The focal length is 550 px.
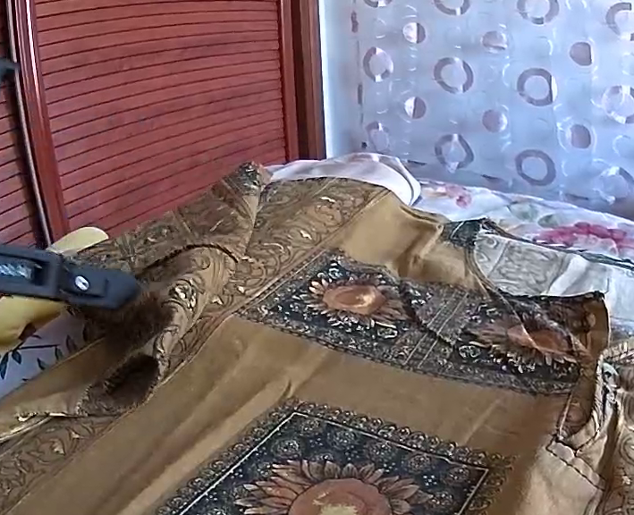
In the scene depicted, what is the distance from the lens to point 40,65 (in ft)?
2.476

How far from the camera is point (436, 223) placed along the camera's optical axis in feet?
1.288

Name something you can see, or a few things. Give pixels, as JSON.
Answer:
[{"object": "ring-patterned curtain", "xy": [629, 29]}]

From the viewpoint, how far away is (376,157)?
0.462m

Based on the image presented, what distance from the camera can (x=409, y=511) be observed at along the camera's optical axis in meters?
0.162

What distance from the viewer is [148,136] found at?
979 mm

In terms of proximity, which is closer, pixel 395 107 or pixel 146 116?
pixel 146 116

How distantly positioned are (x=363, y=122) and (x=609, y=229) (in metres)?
1.286

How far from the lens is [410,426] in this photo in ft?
0.660

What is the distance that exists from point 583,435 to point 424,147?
205.2 centimetres

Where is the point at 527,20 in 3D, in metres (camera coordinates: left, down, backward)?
(-0.693, -0.890, -1.751)

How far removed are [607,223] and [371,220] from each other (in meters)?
1.041

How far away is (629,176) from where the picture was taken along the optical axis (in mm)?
1724

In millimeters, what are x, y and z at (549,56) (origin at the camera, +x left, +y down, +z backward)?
(-772, -756, -1755)

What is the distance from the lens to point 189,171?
42.60 inches

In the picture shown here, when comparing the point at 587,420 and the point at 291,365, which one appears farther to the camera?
the point at 291,365

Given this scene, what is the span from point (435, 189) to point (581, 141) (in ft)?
2.645

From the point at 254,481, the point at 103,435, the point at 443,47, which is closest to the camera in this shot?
the point at 254,481
